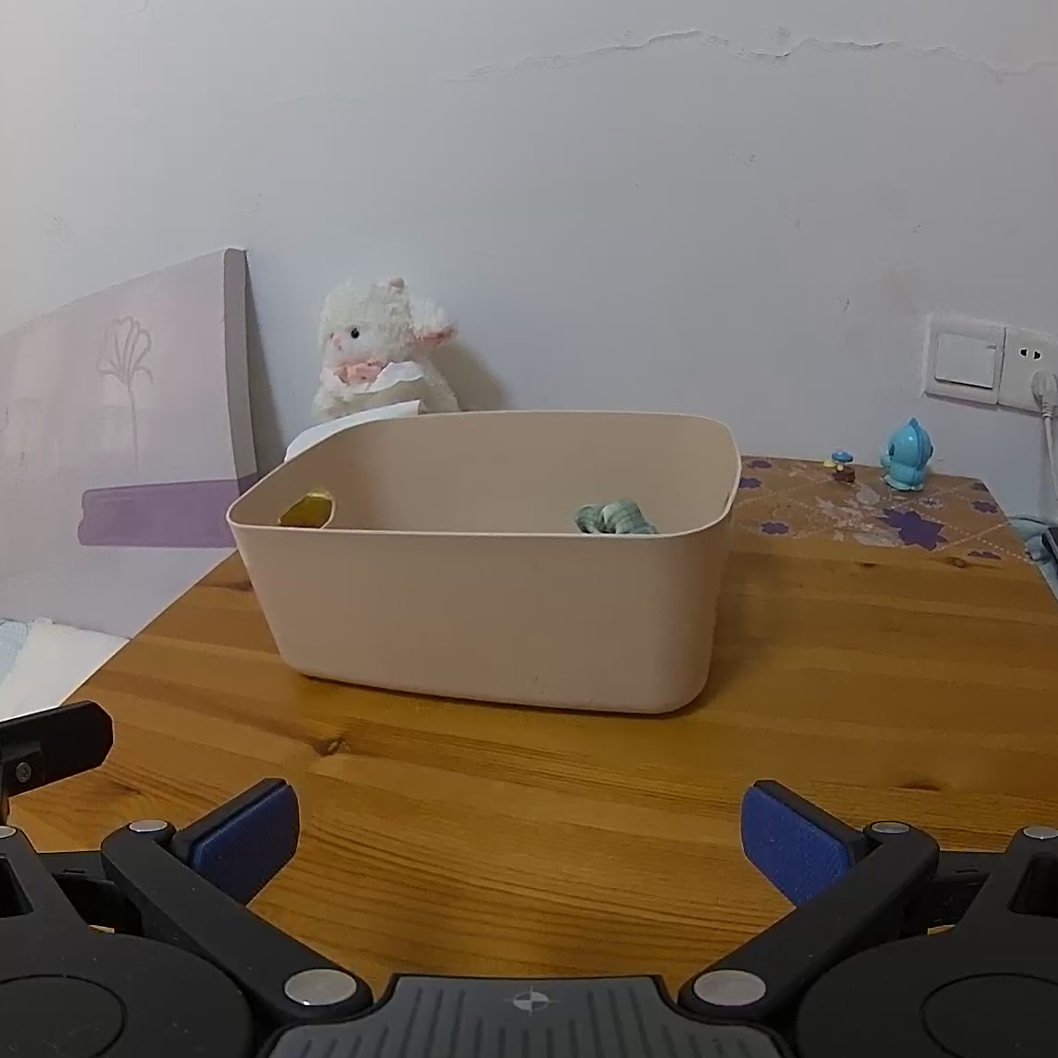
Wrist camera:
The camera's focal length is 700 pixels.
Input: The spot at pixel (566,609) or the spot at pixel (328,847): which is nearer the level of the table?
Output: the spot at pixel (328,847)
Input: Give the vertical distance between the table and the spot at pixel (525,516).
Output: about 0.037 m
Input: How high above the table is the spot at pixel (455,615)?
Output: about 0.071 m
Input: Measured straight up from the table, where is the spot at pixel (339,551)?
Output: about 0.108 m
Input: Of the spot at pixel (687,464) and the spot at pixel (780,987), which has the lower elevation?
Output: the spot at pixel (687,464)
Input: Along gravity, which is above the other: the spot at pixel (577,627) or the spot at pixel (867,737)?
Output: the spot at pixel (577,627)
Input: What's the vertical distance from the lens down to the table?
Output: about 0.257 m
